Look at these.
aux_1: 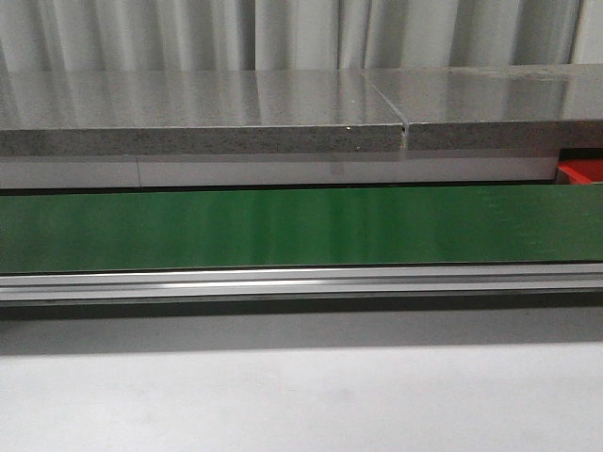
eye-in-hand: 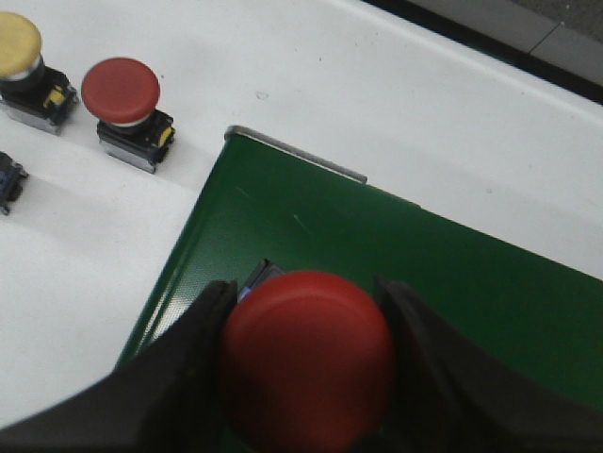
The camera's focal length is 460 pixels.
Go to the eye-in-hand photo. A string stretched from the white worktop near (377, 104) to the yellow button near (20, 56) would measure 23 centimetres.
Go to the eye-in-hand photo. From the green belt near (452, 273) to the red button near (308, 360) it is 17 centimetres.
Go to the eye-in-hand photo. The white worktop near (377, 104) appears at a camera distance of 36 centimetres.
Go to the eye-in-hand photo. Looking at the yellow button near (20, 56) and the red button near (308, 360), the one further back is the yellow button.
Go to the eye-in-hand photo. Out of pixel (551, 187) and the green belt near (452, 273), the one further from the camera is pixel (551, 187).
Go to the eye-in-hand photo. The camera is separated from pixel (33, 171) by 30 centimetres.
